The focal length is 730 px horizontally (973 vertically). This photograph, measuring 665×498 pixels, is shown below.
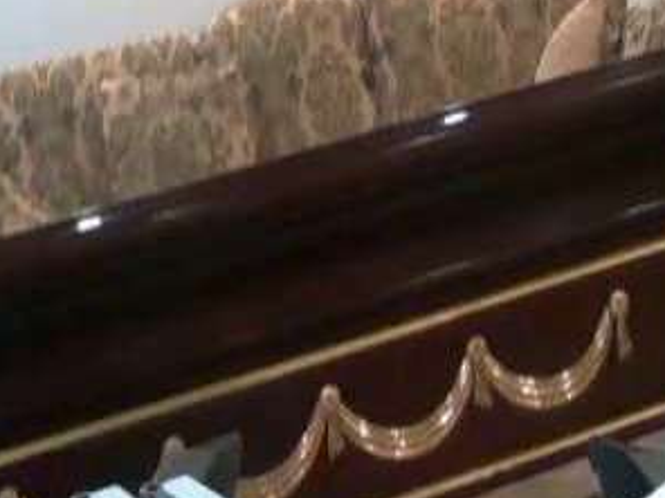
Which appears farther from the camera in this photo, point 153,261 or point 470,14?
point 470,14

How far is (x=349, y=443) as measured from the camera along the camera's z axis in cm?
52.0

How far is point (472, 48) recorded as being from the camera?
2.24 m

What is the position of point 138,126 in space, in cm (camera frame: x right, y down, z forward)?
(-54.4, -26.1, 208.1)

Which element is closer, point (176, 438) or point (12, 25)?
point (176, 438)

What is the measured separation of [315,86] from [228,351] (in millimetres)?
1799

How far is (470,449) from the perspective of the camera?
52.4 cm

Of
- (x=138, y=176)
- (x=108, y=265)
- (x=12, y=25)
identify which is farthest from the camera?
(x=12, y=25)

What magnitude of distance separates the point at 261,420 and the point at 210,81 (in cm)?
173.3

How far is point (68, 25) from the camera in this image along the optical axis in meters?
2.50

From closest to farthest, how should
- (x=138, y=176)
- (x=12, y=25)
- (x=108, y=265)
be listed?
(x=108, y=265) < (x=138, y=176) < (x=12, y=25)

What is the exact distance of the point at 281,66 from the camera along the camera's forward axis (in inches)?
89.18

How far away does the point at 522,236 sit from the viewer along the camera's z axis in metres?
0.52

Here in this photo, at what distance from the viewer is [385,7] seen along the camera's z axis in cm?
230.1

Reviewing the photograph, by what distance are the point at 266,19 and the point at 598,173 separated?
1.90 metres

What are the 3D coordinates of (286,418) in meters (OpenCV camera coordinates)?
(-0.032, 0.089, 0.518)

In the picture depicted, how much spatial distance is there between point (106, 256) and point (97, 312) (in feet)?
0.11

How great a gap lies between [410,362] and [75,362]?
0.752ft

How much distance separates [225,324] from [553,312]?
0.23 meters

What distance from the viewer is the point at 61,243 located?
0.48 meters

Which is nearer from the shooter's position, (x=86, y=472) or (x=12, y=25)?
(x=86, y=472)

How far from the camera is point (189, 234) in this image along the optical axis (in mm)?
486

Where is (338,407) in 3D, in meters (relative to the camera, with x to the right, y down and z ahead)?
(0.005, 0.083, 0.517)
